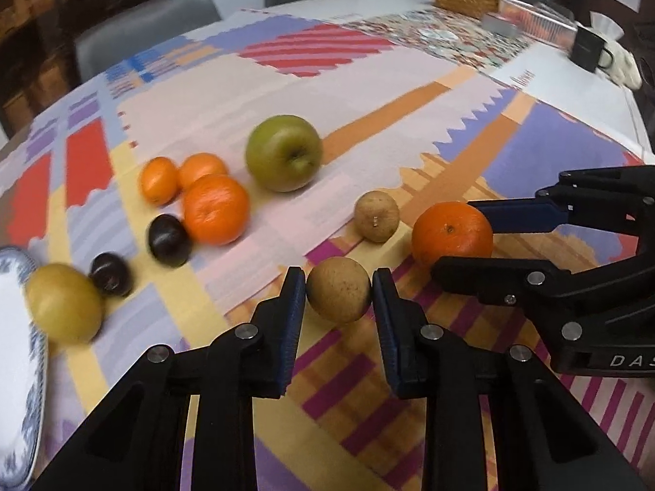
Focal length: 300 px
**Question:** If the image were rotated by two quarter turns, would the large orange near x=453, y=229 sit on the left or right?
**Answer:** left

**Question:** Would 'it's to the right of the large orange near x=453, y=229' be a correct hint for locating the green apple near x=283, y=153 in this photo?
**Answer:** no

**Question:** Scanning the photo from top to bottom, which of the large orange near x=453, y=229 or the green apple would you reach first?
**Answer:** the green apple

